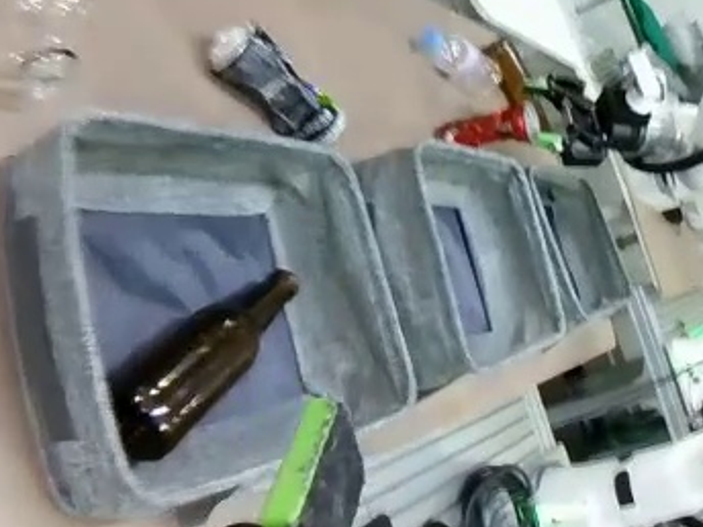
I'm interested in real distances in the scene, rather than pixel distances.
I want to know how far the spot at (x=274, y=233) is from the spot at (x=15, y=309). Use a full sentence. The distance of the spot at (x=274, y=233) from the spot at (x=15, y=309) is about 25.4 centimetres.
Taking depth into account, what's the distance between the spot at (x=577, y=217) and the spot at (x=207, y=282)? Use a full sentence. The real-world distance between the spot at (x=577, y=217) and the spot at (x=207, y=282) is approximately 78.1 centimetres.
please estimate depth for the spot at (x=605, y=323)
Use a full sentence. Relative to the camera, the spot at (x=605, y=323) sits at a depth of 120.9 centimetres.
